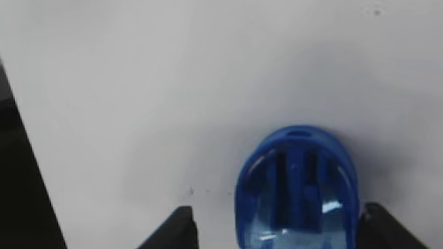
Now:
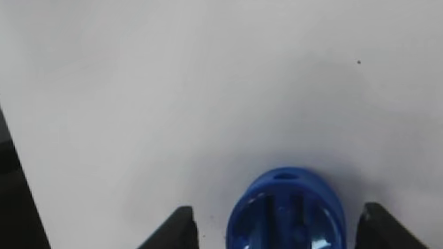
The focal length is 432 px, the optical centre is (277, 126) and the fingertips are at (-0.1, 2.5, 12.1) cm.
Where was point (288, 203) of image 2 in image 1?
[302, 160]
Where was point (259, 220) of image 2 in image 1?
[269, 178]
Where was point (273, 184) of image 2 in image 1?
[285, 141]
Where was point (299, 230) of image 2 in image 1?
[311, 189]
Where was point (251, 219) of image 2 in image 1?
[260, 177]
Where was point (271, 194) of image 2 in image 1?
[283, 151]
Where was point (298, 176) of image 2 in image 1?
[312, 133]
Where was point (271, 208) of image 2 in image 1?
[283, 166]
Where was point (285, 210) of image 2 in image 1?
[298, 168]
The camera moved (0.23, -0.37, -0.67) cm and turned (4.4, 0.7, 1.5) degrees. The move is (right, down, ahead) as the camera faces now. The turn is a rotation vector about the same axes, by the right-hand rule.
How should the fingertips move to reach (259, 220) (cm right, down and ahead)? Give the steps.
In image 1: (269, 178)
Lens distortion: small
Without the rotation = (269, 178) rotated by (-4.4, -0.7, -1.5) degrees = (265, 212)
Disparity in y = 212 − 220 = -8 px, too small to triangulate
Depth by eye ≈ 13.1 cm
Right of the camera = (x − centre x) × depth / focal length = (259 − 277) × 13.1 / 432 = -0.5 cm
Down from the camera = (y − centre y) × depth / focal length = (220 − 126) × 13.1 / 432 = 2.9 cm
From the fingertips = (right, down, depth) − fingertips = (-0.5, 2.9, 13.1) − (-0.1, 2.5, 12.1) = (-0.4, 0.4, 1.0) cm
Between the fingers? maybe
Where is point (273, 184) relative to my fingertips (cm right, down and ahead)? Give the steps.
In image 1: (285, 141)
Lens distortion: small
Without the rotation = (285, 141) rotated by (-4.4, -0.7, -1.5) degrees = (281, 174)
Disparity in y = 174 − 184 = -10 px
Pixels from centre = 174 − 126 = 48 px
Depth = (focal length × move down − pixels from centre × move ahead) / disparity = (432 × (-0.37) − 48 × (-0.67)) / (-10) = (-159.84 − (-32.16)) / (-10) = -127.68 / (-10) = 12.8 cm
Right of the camera = (x − centre x) × depth / focal length = (273 − 277) × 12.8 / 432 = -0.1 cm
Down from the camera = (y − centre y) × depth / focal length = (184 − 126) × 12.8 / 432 = 1.7 cm
From the fingertips = (right, down, depth) − fingertips = (-0.1, 1.7, 12.8) − (-0.1, 2.5, 12.1) = (0.0, -0.8, 0.7) cm
Between the fingers? maybe
